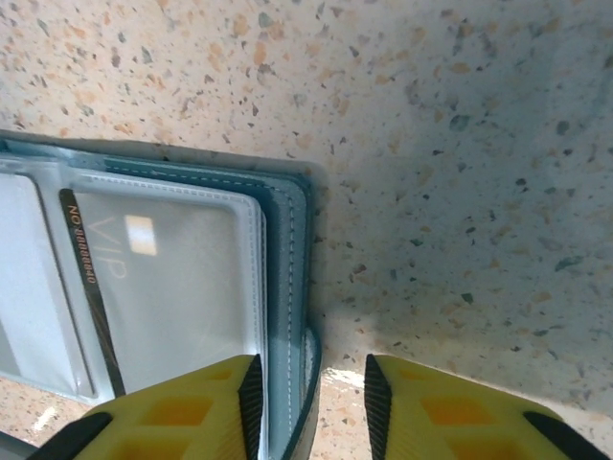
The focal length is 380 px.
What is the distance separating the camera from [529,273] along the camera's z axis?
0.080 metres

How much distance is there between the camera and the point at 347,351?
0.105m

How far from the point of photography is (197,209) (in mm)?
93

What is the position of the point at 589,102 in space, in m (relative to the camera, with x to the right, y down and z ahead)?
(0.050, -0.023, 0.065)

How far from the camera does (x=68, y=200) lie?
105 mm

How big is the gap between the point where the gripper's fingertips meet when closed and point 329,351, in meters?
0.015

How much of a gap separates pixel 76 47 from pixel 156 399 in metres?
0.090

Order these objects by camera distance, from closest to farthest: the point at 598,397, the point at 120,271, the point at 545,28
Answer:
1. the point at 545,28
2. the point at 598,397
3. the point at 120,271

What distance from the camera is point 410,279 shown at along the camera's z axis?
9.0 cm

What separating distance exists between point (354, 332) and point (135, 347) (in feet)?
0.238

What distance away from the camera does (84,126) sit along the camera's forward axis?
10.6cm

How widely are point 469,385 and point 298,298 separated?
4.4 centimetres

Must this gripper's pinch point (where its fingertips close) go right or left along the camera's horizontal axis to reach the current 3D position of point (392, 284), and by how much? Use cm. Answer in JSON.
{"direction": "right", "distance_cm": 1.9}

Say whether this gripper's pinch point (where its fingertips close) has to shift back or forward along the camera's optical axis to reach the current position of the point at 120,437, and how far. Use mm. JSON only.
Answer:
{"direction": "back", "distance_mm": 35}

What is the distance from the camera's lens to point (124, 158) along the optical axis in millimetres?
103

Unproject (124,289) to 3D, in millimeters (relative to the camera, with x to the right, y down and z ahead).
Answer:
(-55, 17, 112)

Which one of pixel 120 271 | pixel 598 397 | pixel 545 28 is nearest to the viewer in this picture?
pixel 545 28

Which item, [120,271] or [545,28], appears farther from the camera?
[120,271]

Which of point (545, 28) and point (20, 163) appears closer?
point (545, 28)

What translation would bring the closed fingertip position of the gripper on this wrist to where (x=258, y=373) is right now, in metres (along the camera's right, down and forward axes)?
(-0.013, -0.002, -0.005)

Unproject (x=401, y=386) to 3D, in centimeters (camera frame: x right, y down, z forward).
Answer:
(1.8, 2.9, 7.2)

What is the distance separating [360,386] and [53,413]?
0.165 m

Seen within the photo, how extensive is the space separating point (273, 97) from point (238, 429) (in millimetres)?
69

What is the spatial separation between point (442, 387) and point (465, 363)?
0.087 ft

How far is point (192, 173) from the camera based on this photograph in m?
0.094

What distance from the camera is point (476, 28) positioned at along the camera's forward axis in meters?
0.067

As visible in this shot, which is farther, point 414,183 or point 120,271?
point 120,271
